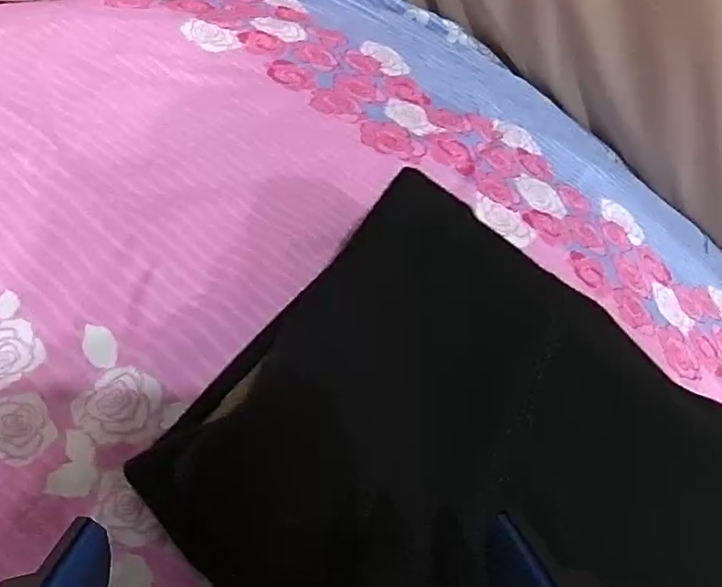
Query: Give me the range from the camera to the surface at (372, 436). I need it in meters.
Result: That's 0.148 meters.
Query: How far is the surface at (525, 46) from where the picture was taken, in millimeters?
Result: The surface at (525, 46) sits about 421 millimeters away.
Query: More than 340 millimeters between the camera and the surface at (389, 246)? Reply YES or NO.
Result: NO
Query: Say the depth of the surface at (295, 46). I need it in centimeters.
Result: 33.0 centimeters.
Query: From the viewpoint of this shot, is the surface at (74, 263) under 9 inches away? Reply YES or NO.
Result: YES
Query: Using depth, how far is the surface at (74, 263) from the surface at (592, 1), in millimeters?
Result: Roughly 388 millimeters.
